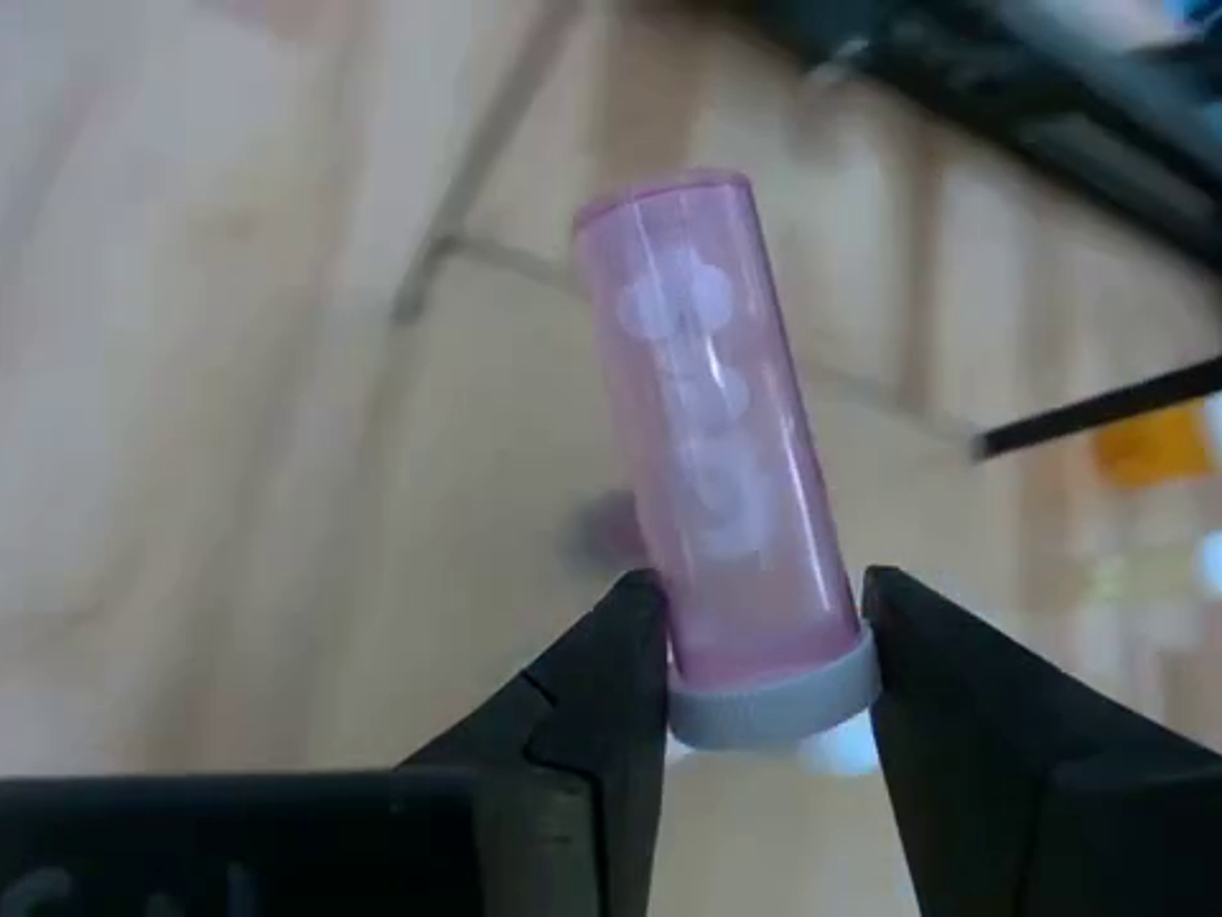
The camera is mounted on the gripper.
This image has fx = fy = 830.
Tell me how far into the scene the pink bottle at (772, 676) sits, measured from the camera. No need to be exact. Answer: It's about 9 centimeters away.
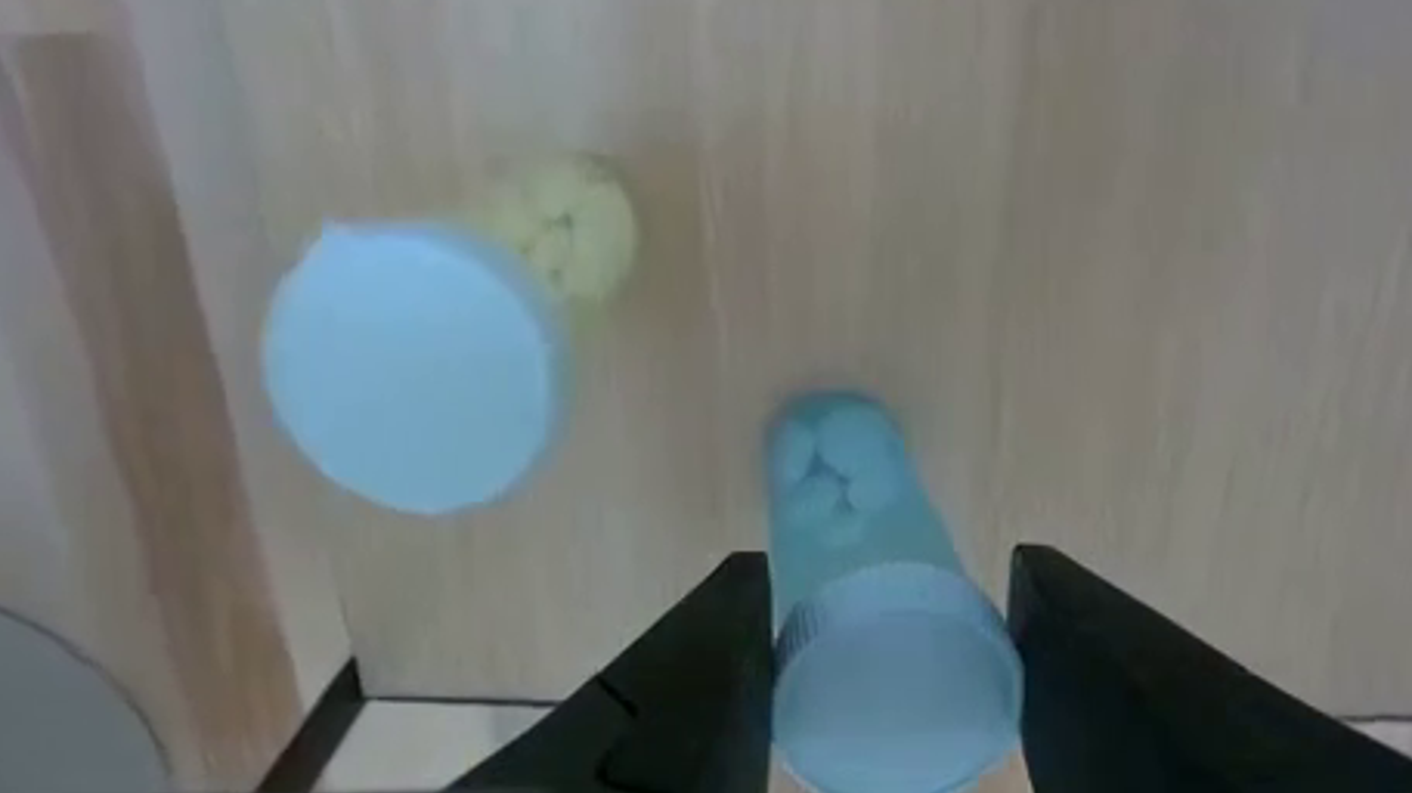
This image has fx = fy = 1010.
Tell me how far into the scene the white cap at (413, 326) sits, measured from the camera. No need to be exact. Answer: It's about 9 centimeters away.
